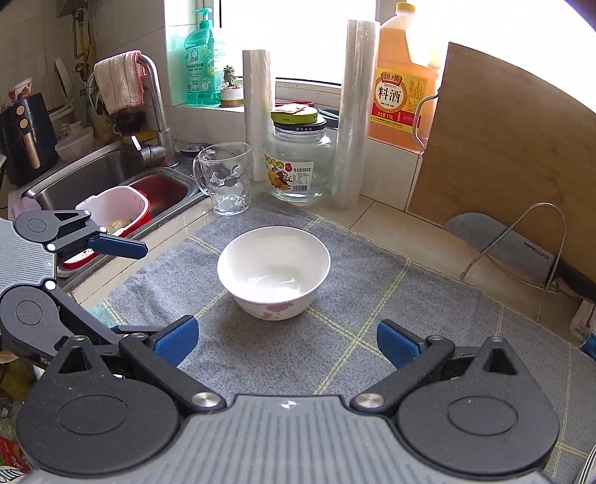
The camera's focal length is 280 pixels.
Cutting the print down the middle and keeping only the right piece, would you still have most of the vinegar bottle at <408, 64>? Yes.
Discarding the one that sits higher in the picture, which of the vinegar bottle at <408, 64> or the green-lidded jar at <298, 152> is kept? The green-lidded jar.
The knife at <475, 227> would linger in the frame longest under a pan in which direction, left or right? Right.
Suppose the image is cut in two down the middle and only the right piece is saved. Is the knife at <475, 227> in the saved piece? Yes.
